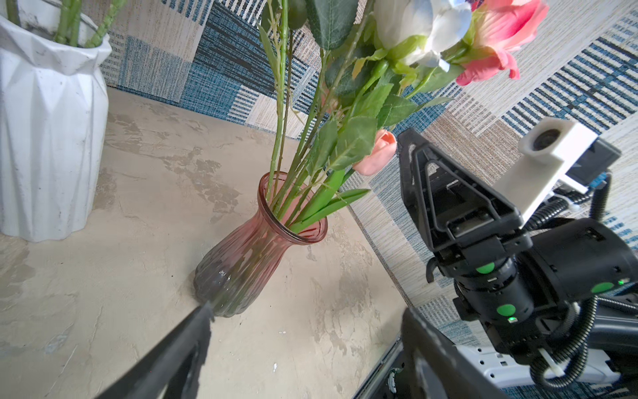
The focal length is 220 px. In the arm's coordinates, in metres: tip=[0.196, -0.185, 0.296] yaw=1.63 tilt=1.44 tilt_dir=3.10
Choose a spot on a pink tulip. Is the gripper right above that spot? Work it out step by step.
Pink tulip: pixel (384, 153)
Going straight down, the gripper lands: below the picture
Gap right in the picture: about 0.049 m
Gap up in the picture: about 0.125 m
Picture right, in the arm's axes = (cos(yaw), sin(yaw)) = (cos(1.63), sin(1.63)) = (-0.059, 0.998)
Picture up, in the arm's axes = (-sin(yaw), cos(yaw)) = (-0.998, -0.059)
Move = gap right * picture right + gap up * picture up = 0.049 * (-0.059, 0.998) + 0.125 * (-0.998, -0.059) = (-0.128, 0.042) m
Goal = tip + move = (0.196, -0.185) + (-0.128, 0.042) = (0.068, -0.143) m
Length of the move = sqrt((-0.128)^2 + 0.042^2) = 0.135 m
Lined up (within 0.02 m)? 0.135 >= 0.02, so no
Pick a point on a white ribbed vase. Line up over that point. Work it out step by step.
White ribbed vase: pixel (54, 100)
Going straight down, the gripper lands: below the picture
Gap right in the picture: about -0.188 m
Gap up in the picture: about 0.140 m
Picture right, in the arm's axes = (cos(yaw), sin(yaw)) = (cos(1.63), sin(1.63)) = (-0.059, 0.998)
Picture up, in the arm's axes = (-sin(yaw), cos(yaw)) = (-0.998, -0.059)
Move = gap right * picture right + gap up * picture up = -0.188 * (-0.059, 0.998) + 0.140 * (-0.998, -0.059) = (-0.129, -0.196) m
Goal = tip + move = (0.196, -0.185) + (-0.129, -0.196) = (0.067, -0.381) m
Length of the move = sqrt((-0.129)^2 + (-0.196)^2) = 0.235 m
Lined up already (within 0.02 m)? 0.235 >= 0.02, so no
